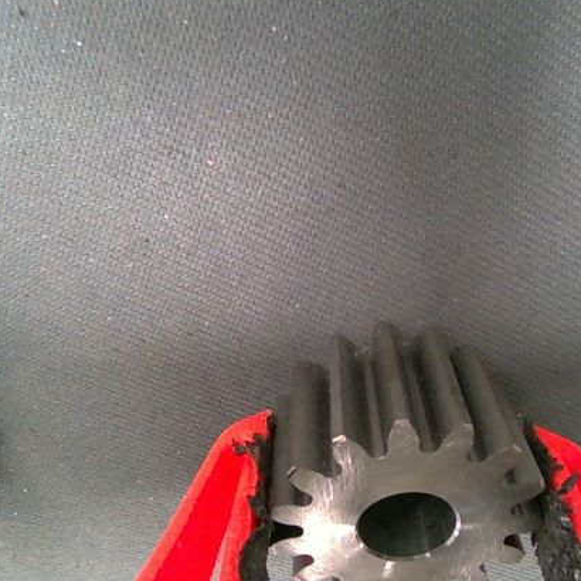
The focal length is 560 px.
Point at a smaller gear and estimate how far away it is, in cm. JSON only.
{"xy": [398, 491], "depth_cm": 7.6}
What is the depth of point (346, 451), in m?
0.072
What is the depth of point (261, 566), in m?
0.074
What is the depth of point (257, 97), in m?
0.075
